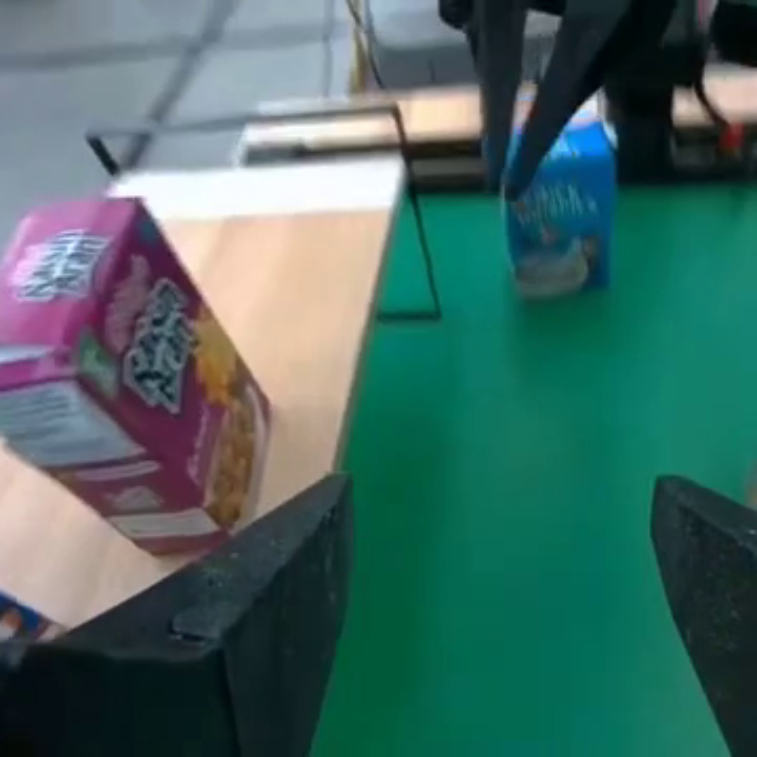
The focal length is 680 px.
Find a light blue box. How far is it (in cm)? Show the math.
Position in the image: (560, 217)
Edges: (505, 214), (614, 203)
Apparent span = √((614 − 505)² + (214 − 203)²) = 110 px
True span ≈ 7.4 cm
Depth = focal length × true span ÷ apparent span = 680 × 7.4 ÷ 110 = 45.7 cm
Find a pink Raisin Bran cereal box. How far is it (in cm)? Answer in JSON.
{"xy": [97, 371], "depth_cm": 18.9}
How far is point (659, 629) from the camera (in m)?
0.365
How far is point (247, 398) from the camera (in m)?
0.281
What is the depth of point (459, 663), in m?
0.370
